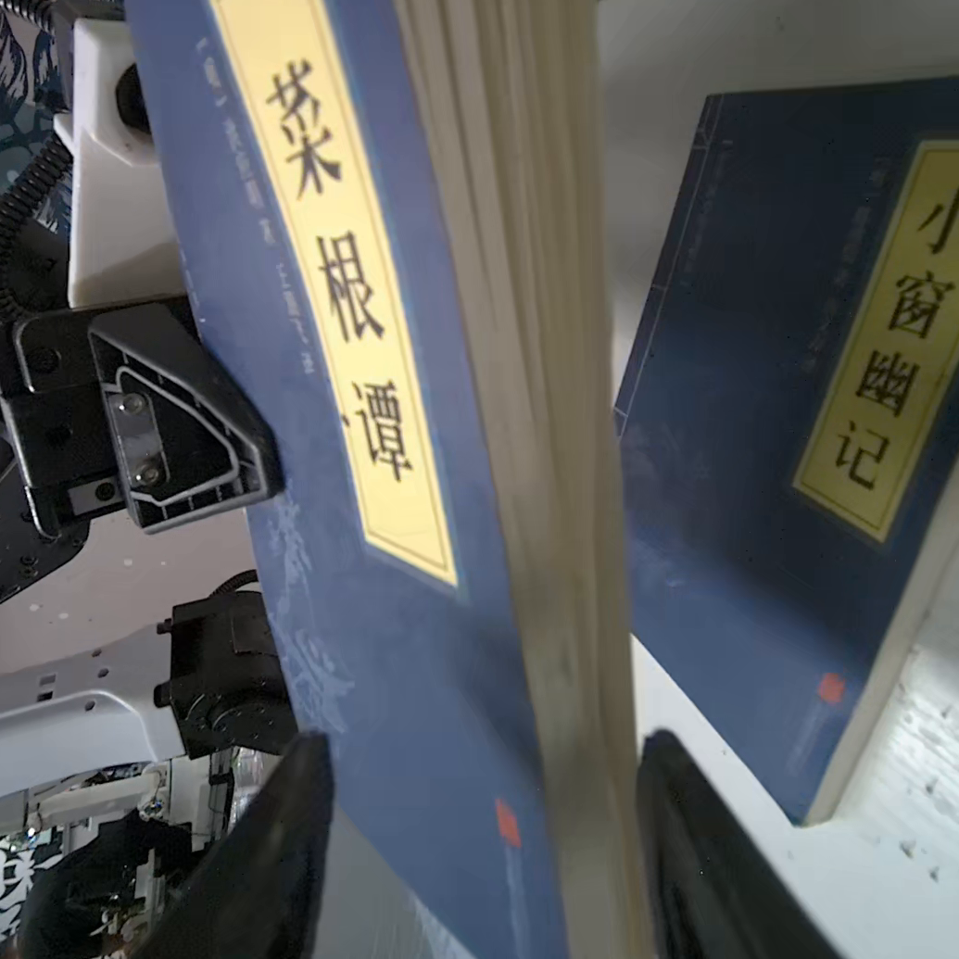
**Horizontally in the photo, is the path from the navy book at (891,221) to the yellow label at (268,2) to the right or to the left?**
Left.

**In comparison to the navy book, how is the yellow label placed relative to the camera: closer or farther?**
Closer.

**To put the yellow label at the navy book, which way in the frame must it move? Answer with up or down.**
Down.

